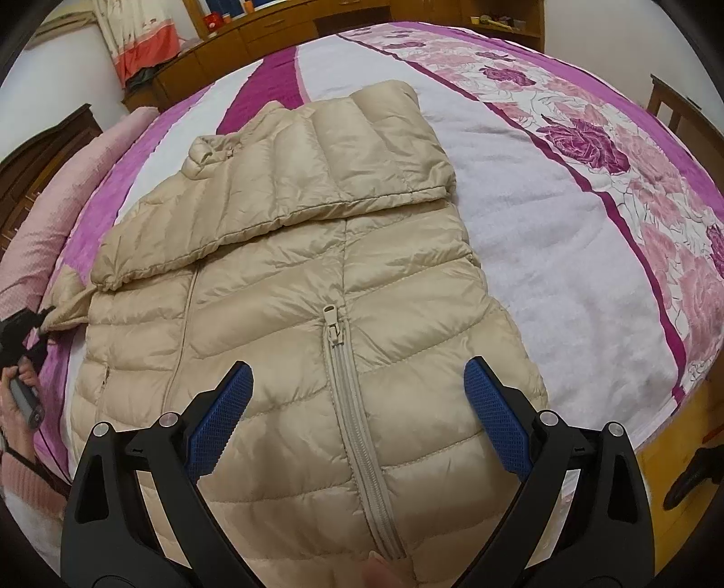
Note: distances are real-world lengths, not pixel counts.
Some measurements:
Input: Please give distance of the point at (278,102) from the point at (216,244).
Output: 25.4 centimeters
Input: Please give distance of the point at (343,350) from the point at (391,177).
Output: 12.4 centimeters
Input: Please give distance of the point at (472,175) from the point at (307,273).
Output: 15.8 centimeters
Input: How far off is the point at (278,102) from whoever took this picture?
Output: 31.4 centimeters
Input: Please report the distance between the lens and the point at (404,127).
Output: 19.5 centimeters
Input: I'd like the distance from the camera to the point at (391,177).
Output: 18.4 centimeters
